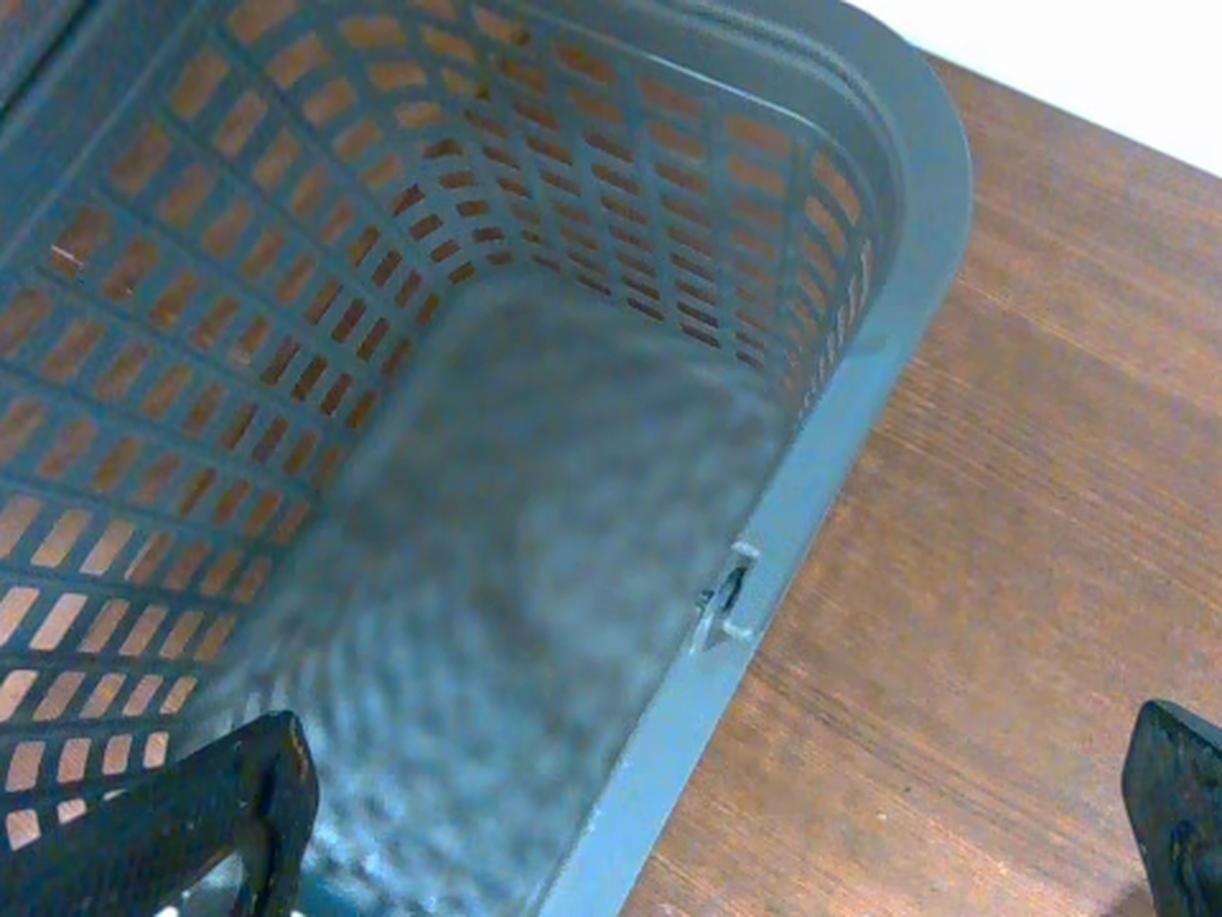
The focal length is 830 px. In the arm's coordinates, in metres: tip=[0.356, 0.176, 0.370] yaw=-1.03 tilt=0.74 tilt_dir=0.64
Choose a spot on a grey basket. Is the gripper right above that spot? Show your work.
Grey basket: pixel (426, 289)
Going straight down, the gripper lands at: (778, 709)
Gap right in the picture ≈ -0.201 m
Gap up in the picture ≈ 0.230 m
Picture right, in the arm's axes = (cos(yaw), sin(yaw)) = (cos(-1.03), sin(-1.03)) = (0.515, -0.857)
Picture up, in the arm's axes = (-sin(yaw), cos(yaw)) = (0.857, 0.515)
Move = gap right × picture right + gap up × picture up = -0.201 × (0.515, -0.857) + 0.230 × (0.857, 0.515) = (0.094, 0.291) m
New position = tip + move = (0.356, 0.176) + (0.094, 0.291) = (0.450, 0.467) m
Length of the move = √(0.094² + 0.291²) = 0.306 m
Lined up (within 0.02 m)? 0.306 ≥ 0.02, so no
